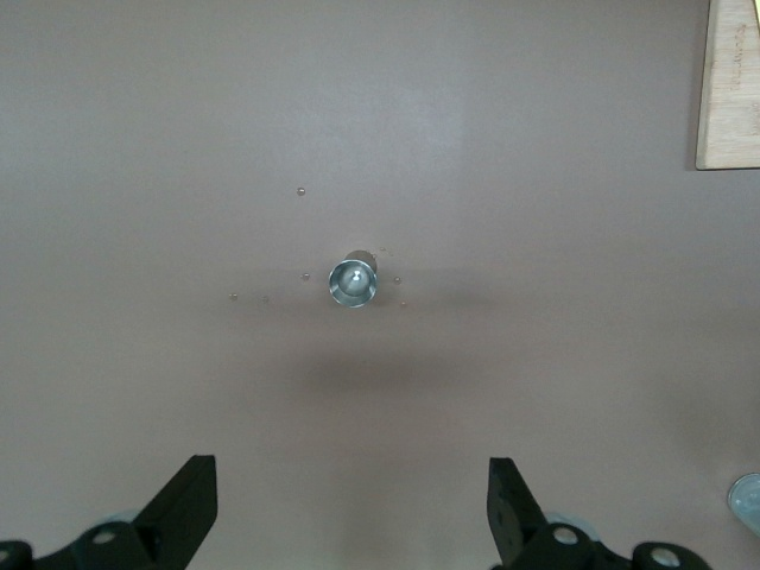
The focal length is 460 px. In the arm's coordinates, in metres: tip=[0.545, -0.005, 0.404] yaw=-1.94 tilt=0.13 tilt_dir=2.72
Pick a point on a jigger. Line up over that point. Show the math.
Jigger: at (353, 282)
Spot straight below the gripper: (376, 286)
Error right in the picture ≈ -0.023 m
Error up in the picture ≈ 0.004 m
Picture right, in the arm's axes = (cos(yaw), sin(yaw)) = (cos(-1.94), sin(-1.94)) = (-0.361, -0.933)
Picture up, in the arm's axes = (-sin(yaw), cos(yaw)) = (0.933, -0.361)
Move = error right · picture right + error up · picture up = -0.023 · (-0.361, -0.933) + 0.004 · (0.933, -0.361) = (0.012, 0.020) m
New position = tip + move = (0.545, -0.005) + (0.012, 0.020) = (0.557, 0.015) m
Distance to move = √(0.012² + 0.020²) = 0.023 m
Lined up already (within 0.02 m)? 0.023 ≥ 0.02, so no
